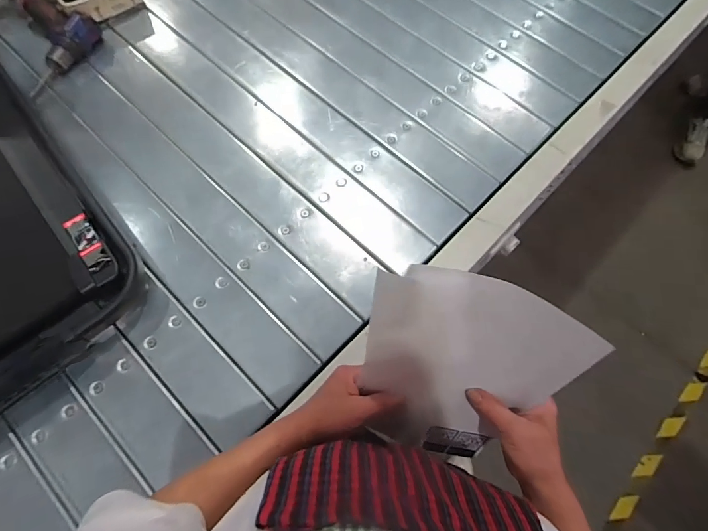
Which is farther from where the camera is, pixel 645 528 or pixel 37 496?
pixel 645 528

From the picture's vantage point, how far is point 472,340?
0.38m

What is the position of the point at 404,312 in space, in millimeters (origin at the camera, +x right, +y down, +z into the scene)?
(45, 42, 361)

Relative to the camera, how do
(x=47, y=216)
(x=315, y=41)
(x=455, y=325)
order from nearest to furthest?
(x=455, y=325), (x=47, y=216), (x=315, y=41)

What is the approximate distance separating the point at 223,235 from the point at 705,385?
1625mm

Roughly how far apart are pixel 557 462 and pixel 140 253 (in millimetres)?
712

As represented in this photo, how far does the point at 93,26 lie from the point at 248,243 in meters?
0.68

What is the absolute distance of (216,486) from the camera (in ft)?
1.27

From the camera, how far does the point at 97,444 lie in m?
0.62

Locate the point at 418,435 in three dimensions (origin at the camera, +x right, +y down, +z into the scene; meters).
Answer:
(0.075, 0.197, 0.471)

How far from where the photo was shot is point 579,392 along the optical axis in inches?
63.40

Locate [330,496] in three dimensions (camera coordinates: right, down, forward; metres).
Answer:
(-0.016, 0.153, 0.267)

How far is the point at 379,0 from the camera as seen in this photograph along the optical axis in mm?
1108

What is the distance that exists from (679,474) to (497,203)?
1241 millimetres

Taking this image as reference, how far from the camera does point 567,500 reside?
0.38 meters

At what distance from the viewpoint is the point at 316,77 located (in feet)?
3.19

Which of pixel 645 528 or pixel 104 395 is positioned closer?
pixel 104 395

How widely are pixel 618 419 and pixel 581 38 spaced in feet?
4.28

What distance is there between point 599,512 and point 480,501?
1679mm

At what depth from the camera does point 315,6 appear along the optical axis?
1055 millimetres

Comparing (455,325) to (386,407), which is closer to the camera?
(455,325)

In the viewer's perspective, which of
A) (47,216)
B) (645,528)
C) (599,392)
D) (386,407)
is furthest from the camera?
(599,392)

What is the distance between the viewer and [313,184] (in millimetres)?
821
